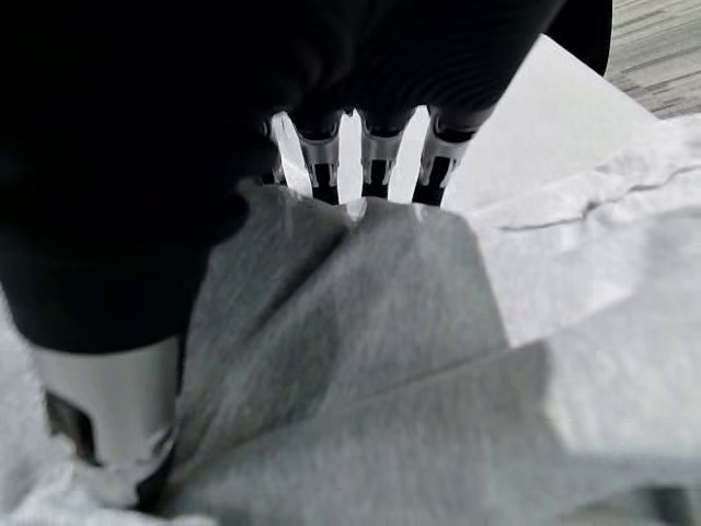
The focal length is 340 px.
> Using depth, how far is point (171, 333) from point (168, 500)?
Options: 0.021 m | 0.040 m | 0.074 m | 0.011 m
0.074 m
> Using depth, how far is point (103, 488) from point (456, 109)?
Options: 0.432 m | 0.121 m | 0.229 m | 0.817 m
0.121 m
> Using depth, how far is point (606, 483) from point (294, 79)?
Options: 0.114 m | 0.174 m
0.174 m
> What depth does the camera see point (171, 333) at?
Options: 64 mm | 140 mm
64 mm
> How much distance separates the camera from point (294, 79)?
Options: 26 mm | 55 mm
55 mm
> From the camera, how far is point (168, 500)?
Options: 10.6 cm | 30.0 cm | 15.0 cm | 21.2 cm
10.6 cm
